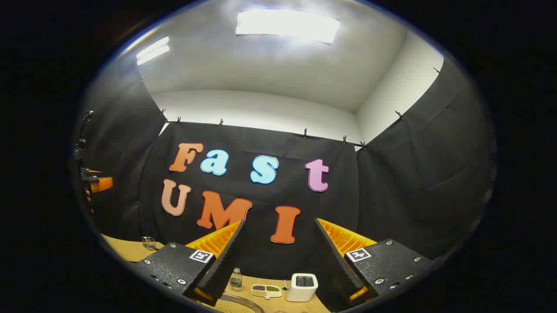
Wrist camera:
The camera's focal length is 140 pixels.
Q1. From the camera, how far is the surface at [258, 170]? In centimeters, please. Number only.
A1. 93.7

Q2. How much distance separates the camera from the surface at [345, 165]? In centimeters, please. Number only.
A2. 95.1

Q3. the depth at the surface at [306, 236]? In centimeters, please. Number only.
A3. 75.9

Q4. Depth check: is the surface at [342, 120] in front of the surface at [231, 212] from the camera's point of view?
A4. no

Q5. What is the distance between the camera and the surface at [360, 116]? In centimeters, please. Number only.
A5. 220.7

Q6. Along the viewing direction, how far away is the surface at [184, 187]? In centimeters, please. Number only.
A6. 82.3

